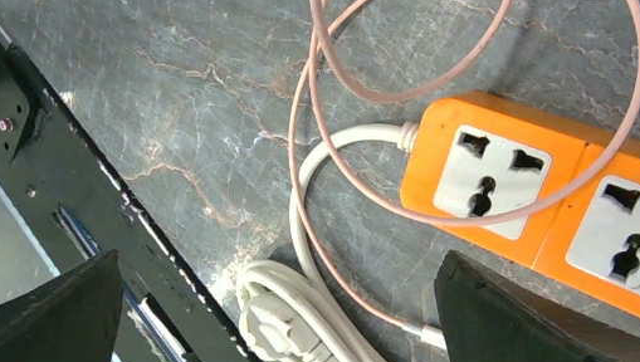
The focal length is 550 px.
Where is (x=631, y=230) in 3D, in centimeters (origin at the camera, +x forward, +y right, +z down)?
(17.8, 9.9, 1.6)

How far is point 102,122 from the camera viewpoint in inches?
13.98

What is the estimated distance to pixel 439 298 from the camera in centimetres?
14.8

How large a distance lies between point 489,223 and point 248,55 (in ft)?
0.498

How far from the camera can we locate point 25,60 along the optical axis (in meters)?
0.385

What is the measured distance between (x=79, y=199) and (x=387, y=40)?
259 millimetres

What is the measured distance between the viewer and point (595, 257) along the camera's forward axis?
0.185m

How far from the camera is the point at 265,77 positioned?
0.278 metres

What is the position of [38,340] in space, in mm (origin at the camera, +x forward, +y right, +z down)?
(92, -50, 28)

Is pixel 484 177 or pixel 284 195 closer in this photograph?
pixel 484 177

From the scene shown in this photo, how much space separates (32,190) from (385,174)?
29.5cm

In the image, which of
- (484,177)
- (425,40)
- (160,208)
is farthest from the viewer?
(160,208)

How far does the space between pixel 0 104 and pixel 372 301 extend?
0.318 meters

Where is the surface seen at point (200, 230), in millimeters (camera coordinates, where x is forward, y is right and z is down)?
(328, -73, 30)

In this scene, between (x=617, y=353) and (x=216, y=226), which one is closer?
(x=617, y=353)

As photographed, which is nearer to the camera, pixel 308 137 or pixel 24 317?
pixel 24 317

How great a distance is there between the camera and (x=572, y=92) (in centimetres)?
20.7

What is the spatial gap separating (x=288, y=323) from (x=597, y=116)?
16.0cm

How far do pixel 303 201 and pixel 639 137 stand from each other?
0.488ft

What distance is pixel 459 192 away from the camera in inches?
8.09

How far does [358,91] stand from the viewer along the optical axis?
0.249 metres

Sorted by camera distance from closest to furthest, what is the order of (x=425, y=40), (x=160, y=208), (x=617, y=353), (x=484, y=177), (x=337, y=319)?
1. (x=617, y=353)
2. (x=484, y=177)
3. (x=425, y=40)
4. (x=337, y=319)
5. (x=160, y=208)

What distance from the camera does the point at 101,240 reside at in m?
0.382
